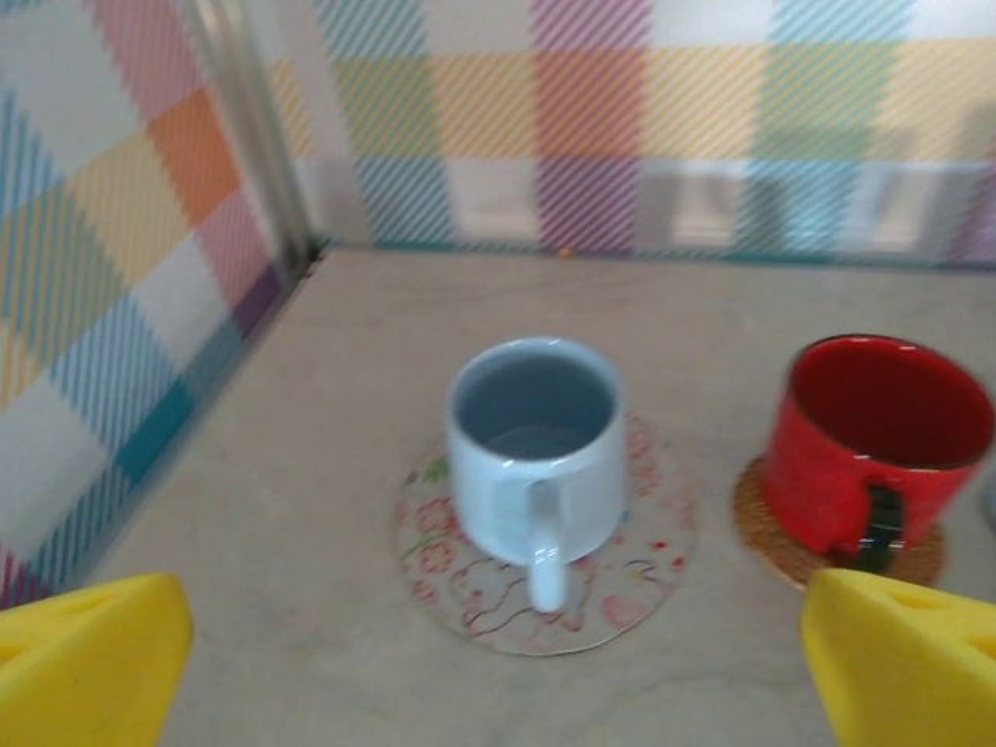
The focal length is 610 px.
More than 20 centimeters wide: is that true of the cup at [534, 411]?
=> nope
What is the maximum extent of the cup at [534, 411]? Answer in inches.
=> about 5.6 inches
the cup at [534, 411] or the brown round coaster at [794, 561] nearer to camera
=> the brown round coaster
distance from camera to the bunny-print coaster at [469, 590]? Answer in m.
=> about 0.329 meters
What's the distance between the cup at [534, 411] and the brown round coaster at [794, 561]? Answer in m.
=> about 0.163 meters
